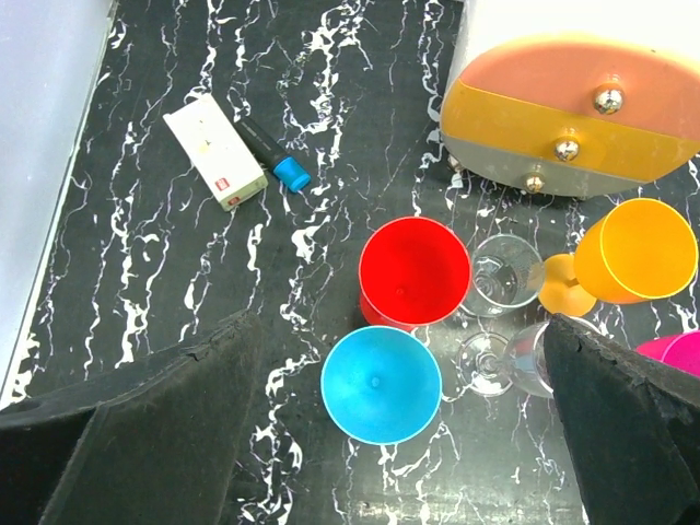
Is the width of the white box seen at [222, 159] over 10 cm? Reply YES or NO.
NO
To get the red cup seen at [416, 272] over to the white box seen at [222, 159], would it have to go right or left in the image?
left
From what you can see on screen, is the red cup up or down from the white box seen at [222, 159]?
down
